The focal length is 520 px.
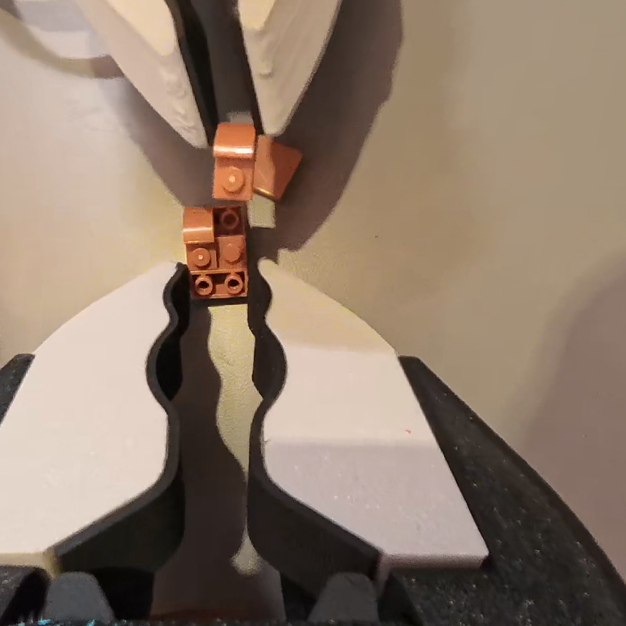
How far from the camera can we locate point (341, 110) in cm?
15.9

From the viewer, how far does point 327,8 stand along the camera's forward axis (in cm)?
9.4

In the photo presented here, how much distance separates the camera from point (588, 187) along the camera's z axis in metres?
0.161

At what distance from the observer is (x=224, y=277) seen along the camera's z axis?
138mm

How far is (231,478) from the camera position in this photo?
136 millimetres

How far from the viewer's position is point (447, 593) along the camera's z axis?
63 mm

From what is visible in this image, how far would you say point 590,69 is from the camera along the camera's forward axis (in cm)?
16.8

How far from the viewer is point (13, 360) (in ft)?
0.274

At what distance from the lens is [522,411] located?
14.7cm
